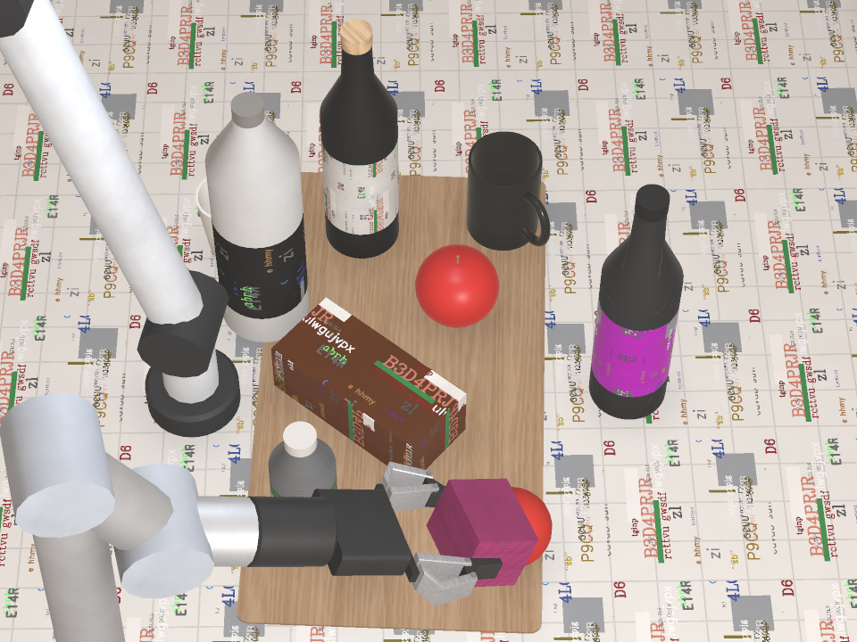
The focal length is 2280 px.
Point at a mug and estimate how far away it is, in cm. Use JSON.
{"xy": [505, 193], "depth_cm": 227.0}
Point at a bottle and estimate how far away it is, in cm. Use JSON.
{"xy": [636, 314], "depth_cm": 208.7}
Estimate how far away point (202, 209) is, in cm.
227.5
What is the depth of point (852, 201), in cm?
239.1
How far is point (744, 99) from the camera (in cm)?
247.3
